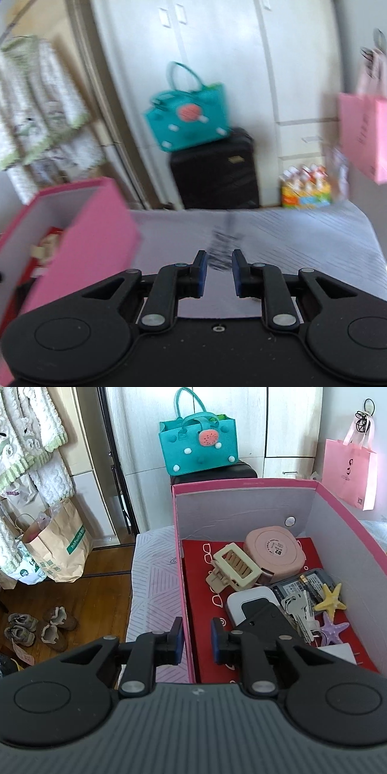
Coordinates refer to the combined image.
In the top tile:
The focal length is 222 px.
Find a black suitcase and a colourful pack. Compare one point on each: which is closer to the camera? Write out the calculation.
Black suitcase: at (218, 173), depth ≈ 88.8 cm
Colourful pack: at (307, 190), depth ≈ 103.2 cm
Depths: 88.8 < 103.2
Answer: black suitcase
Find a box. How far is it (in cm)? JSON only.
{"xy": [93, 226], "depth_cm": 22.5}
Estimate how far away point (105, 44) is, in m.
0.712
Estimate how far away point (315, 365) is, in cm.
3.8
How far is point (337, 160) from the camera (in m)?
0.929
